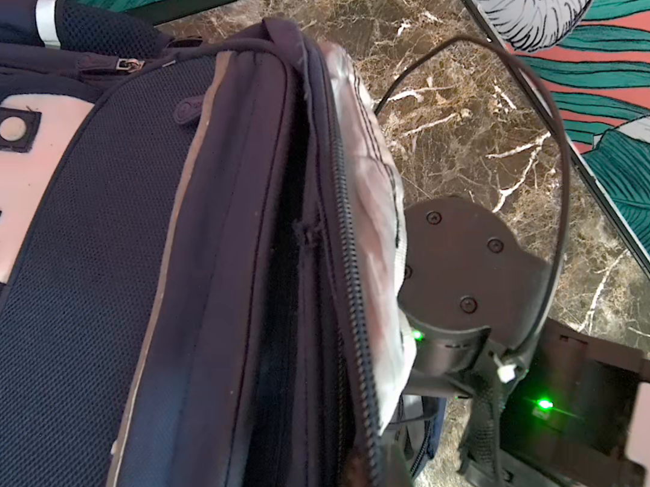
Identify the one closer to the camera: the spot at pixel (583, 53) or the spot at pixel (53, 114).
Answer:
It's the spot at pixel (53, 114).
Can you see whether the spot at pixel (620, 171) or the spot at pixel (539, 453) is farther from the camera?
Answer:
I'd go with the spot at pixel (620, 171).
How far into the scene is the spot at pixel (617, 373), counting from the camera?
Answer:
18.1 cm from the camera.
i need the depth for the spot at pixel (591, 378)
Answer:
Maybe 18.5 cm.
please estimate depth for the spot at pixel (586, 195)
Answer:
49.6 cm or so.
